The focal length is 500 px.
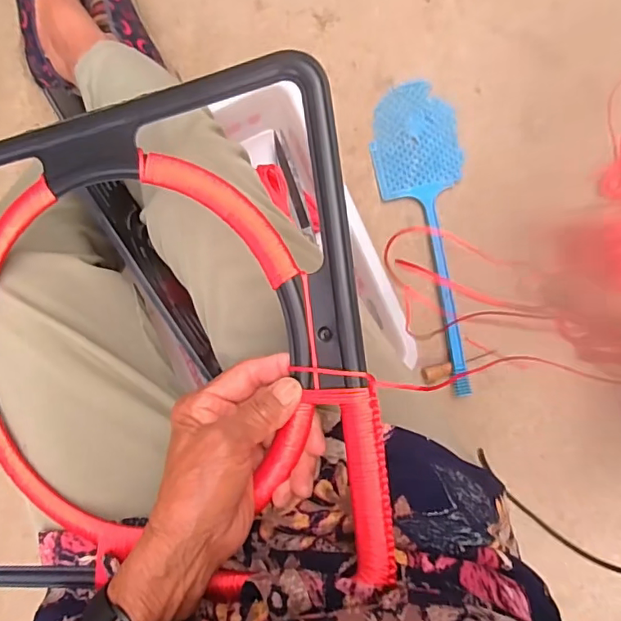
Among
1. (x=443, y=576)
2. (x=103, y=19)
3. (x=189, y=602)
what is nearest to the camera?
(x=189, y=602)

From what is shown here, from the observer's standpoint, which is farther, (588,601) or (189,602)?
(588,601)

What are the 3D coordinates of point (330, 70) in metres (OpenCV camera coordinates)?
(0.018, -0.325, 0.728)

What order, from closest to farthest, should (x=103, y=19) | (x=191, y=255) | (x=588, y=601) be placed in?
1. (x=191, y=255)
2. (x=103, y=19)
3. (x=588, y=601)

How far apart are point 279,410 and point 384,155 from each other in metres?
0.533

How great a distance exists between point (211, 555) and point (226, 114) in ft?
1.831

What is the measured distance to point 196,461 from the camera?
0.838 ft

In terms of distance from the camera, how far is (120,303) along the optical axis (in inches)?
16.63

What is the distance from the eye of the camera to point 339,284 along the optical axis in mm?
294

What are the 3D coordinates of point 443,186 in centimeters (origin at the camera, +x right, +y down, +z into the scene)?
(17.4, -16.5, 74.0)

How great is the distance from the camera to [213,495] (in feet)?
0.825

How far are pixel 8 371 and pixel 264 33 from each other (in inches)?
23.28

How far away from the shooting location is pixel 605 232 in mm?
266

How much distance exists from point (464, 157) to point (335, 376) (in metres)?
0.554

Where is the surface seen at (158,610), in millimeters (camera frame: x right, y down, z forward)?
(-84, 164, 247)

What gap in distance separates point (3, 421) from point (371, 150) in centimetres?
58.1

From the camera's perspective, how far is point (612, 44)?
0.771 m

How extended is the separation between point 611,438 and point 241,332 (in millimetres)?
606

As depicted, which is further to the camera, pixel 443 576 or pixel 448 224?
pixel 448 224

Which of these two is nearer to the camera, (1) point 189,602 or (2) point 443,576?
(1) point 189,602

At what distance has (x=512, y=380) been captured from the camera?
0.748 m

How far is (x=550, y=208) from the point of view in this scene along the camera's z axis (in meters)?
0.753

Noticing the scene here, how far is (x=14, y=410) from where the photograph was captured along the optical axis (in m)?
0.344
